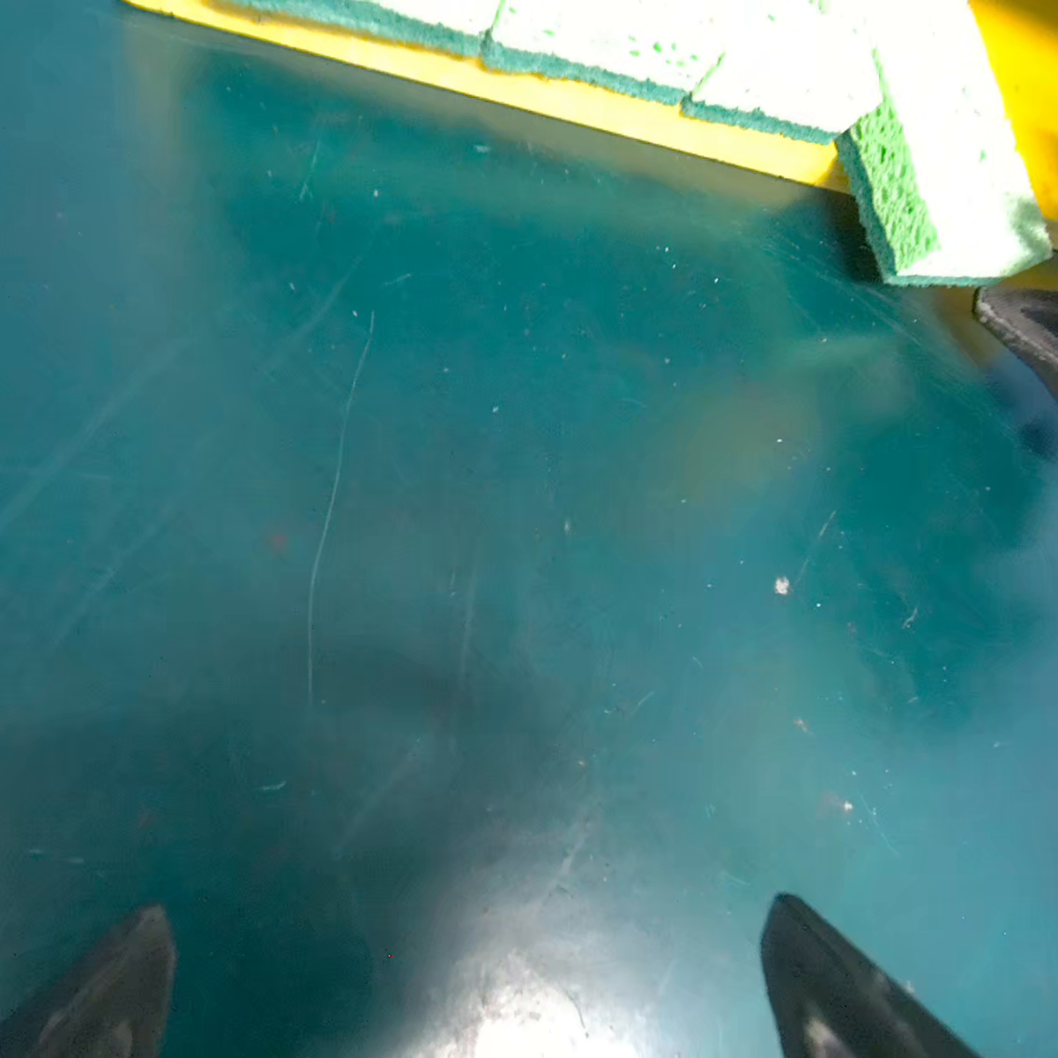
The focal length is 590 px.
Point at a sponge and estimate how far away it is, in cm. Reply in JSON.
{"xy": [932, 163], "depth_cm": 19.5}
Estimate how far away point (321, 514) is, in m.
0.131
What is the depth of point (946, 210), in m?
0.196
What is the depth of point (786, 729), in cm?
16.8
